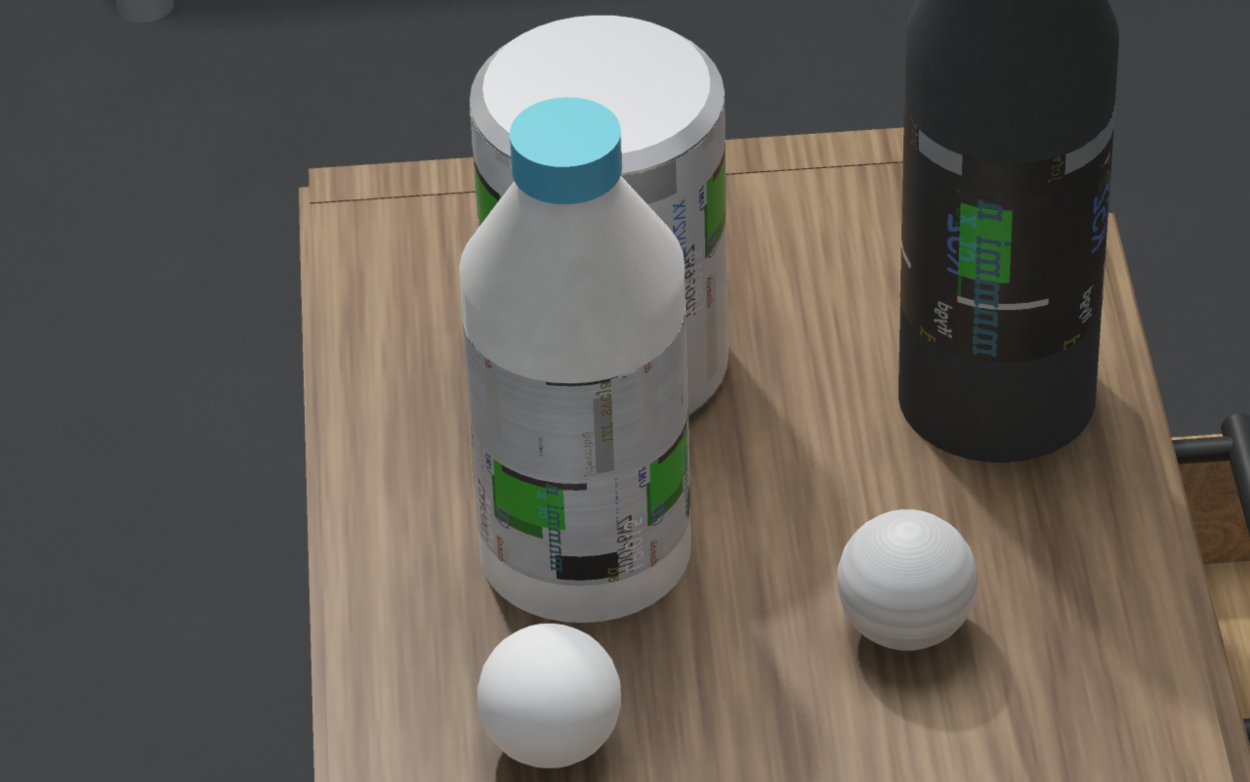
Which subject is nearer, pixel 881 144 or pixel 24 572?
pixel 881 144

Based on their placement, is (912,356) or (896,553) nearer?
(896,553)

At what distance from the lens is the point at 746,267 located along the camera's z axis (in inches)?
51.61

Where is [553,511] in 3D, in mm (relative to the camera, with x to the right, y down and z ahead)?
(-20, 34, 1168)

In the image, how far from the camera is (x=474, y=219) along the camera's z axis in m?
1.332

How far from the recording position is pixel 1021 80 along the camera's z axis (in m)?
1.146

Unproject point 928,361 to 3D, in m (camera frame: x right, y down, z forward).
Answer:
(0.090, -0.009, 1.227)

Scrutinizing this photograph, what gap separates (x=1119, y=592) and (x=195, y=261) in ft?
2.584

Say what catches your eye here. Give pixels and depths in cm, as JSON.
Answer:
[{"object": "ball", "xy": [907, 580], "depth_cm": 115.7}]

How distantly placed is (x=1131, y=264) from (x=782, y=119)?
0.190m

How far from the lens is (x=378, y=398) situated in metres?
1.270

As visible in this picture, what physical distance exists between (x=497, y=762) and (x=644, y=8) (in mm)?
925

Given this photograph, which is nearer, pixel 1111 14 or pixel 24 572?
pixel 1111 14

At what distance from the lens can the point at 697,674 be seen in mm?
1179

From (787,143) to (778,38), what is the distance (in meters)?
0.663

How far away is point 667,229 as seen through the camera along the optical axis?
114.9cm

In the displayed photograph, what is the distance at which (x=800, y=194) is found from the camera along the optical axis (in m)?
1.337

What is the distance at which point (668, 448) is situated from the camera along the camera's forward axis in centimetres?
116.8
